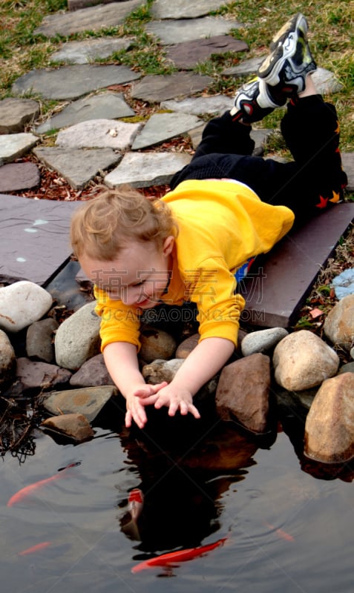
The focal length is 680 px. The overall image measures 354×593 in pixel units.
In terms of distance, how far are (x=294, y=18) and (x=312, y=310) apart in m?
1.67

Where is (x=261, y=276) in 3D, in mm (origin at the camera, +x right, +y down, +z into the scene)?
(389, -94, 3146)

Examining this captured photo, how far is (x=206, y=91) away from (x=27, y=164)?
143cm

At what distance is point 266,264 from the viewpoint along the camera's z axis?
10.6 ft

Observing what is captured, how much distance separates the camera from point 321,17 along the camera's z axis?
5.42 m

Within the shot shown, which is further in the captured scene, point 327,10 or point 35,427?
point 327,10

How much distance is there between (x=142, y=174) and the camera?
159 inches

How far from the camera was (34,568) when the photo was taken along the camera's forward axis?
2051mm

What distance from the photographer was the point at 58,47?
6039 mm

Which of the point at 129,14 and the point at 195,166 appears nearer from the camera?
the point at 195,166

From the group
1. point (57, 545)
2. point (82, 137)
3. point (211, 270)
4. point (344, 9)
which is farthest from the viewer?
point (344, 9)

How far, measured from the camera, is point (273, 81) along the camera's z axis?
3520mm

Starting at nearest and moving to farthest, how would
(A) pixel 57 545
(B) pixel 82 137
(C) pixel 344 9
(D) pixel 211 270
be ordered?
(A) pixel 57 545, (D) pixel 211 270, (B) pixel 82 137, (C) pixel 344 9

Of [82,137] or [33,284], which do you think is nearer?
[33,284]

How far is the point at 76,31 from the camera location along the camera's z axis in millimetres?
6258

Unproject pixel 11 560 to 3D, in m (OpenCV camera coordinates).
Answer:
(-0.50, 0.80, 2.08)

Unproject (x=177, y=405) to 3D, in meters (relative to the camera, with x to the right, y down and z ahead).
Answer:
(0.00, 0.38, 2.38)

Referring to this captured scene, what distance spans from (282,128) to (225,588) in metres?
2.46

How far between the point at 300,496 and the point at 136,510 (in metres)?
0.53

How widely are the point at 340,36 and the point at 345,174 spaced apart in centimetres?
218

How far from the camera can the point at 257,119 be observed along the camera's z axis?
12.5 feet

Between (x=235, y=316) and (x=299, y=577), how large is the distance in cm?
104

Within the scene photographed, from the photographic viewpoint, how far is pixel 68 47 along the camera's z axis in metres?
6.02
